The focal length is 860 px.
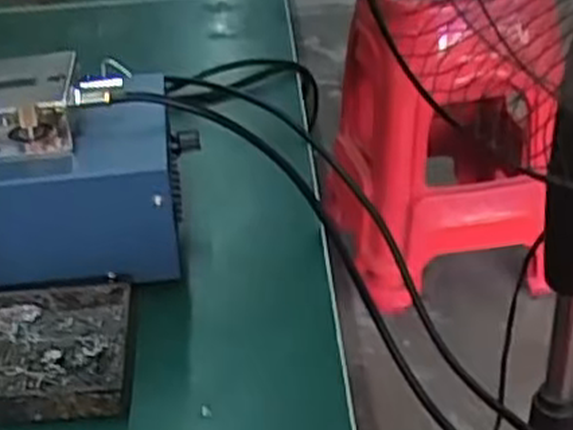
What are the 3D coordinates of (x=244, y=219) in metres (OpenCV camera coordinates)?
(-0.024, 0.003, 0.476)

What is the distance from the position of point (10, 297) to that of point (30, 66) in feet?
0.384

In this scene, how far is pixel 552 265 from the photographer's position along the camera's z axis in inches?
28.72

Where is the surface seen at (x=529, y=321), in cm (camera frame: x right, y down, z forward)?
(43.7, 19.5, 160.2)

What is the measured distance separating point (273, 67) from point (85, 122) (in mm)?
259

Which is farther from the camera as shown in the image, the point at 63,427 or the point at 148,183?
the point at 148,183

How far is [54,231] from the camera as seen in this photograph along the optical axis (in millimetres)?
403

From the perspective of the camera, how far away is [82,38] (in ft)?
2.539

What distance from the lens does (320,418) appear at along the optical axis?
0.352 m

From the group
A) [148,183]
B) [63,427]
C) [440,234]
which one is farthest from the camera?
[440,234]

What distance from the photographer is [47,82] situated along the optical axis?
41.2 cm

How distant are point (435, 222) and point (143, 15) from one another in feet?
2.827

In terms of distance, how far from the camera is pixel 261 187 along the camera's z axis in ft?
1.596

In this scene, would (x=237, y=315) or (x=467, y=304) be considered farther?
(x=467, y=304)

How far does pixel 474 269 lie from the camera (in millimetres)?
1598

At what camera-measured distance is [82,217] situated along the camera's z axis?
1.313 feet

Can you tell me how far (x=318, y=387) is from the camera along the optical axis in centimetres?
36.7

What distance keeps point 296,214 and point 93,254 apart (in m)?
0.116

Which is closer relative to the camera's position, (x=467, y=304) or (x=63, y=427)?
(x=63, y=427)

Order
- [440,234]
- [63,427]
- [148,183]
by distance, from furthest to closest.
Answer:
[440,234], [148,183], [63,427]

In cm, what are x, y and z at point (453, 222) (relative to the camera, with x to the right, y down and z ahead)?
(29.0, 1.5, 154.6)

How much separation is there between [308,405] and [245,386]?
3.0cm

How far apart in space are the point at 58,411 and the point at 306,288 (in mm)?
139
